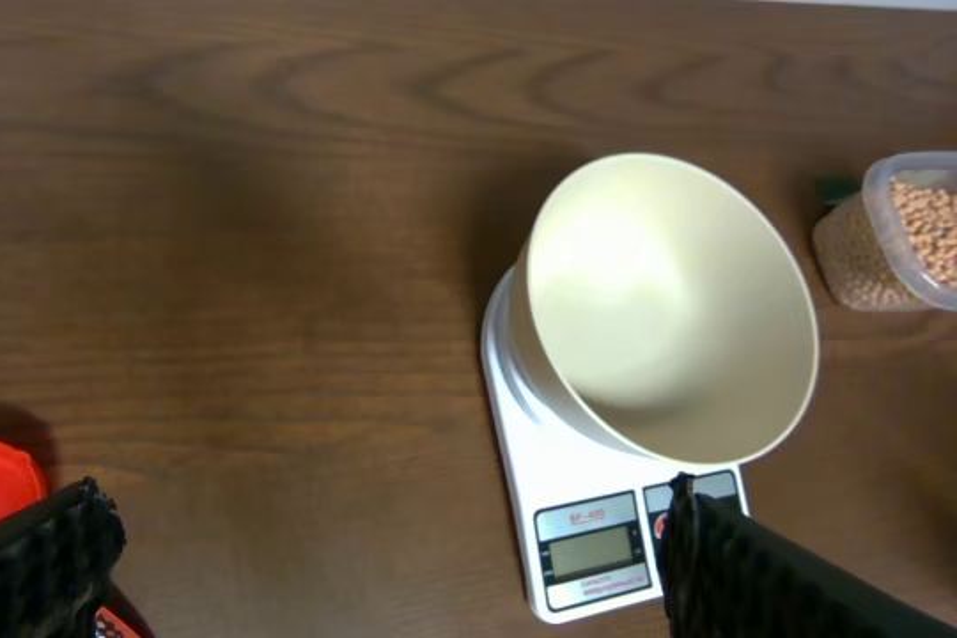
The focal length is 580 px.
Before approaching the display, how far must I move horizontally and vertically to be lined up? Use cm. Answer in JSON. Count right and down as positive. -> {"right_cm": 10.8, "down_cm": 18.8}
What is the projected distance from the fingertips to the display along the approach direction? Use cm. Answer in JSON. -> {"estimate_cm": 16.2}
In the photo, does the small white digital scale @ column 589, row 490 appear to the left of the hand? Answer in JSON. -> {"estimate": false}
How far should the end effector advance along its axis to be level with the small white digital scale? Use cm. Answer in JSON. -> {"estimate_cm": 18.4}
